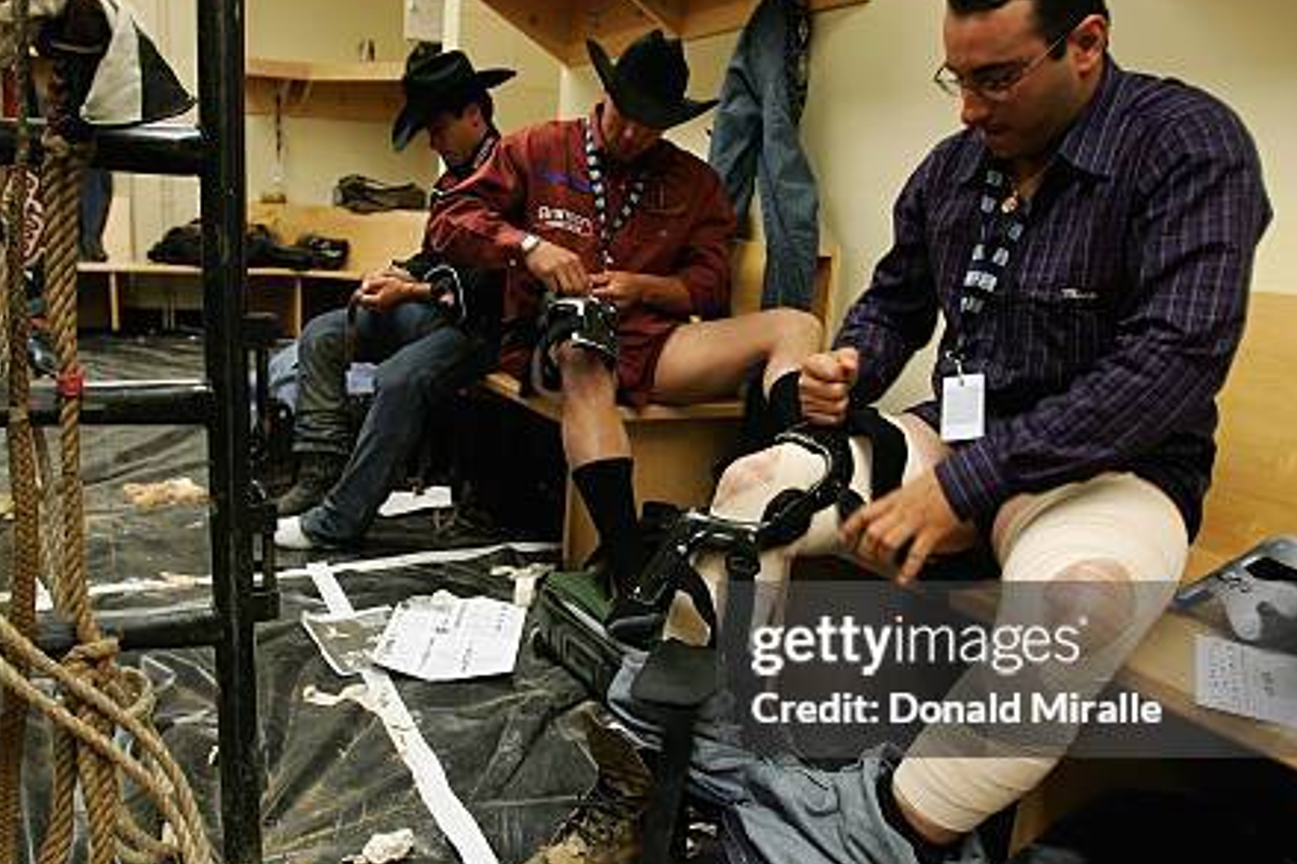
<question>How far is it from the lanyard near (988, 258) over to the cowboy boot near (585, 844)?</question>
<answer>0.91 m</answer>
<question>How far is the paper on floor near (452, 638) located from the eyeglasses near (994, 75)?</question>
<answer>1.26 m</answer>
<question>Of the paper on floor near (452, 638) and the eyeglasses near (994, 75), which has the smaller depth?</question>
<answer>The eyeglasses</answer>
